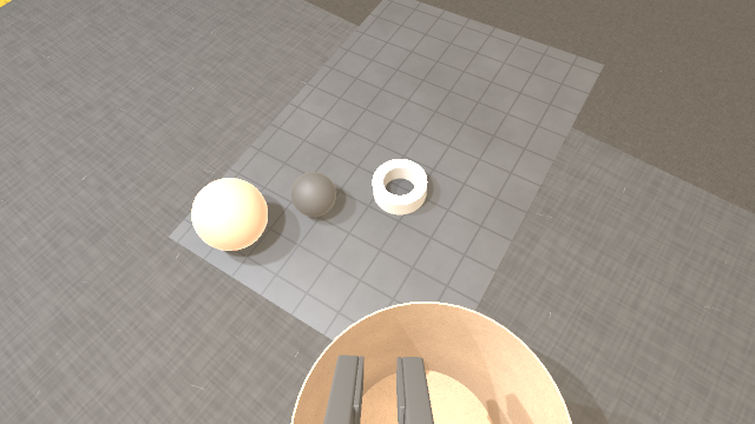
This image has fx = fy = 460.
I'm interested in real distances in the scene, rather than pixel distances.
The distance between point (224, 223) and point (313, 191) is 0.082 m.
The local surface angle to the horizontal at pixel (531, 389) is 87°.
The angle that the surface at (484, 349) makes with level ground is 87°.
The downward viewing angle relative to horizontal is 61°.
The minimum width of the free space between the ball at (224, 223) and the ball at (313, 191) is 0.024 m.
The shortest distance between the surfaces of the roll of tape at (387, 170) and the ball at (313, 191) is 0.036 m.
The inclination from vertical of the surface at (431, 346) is 3°.
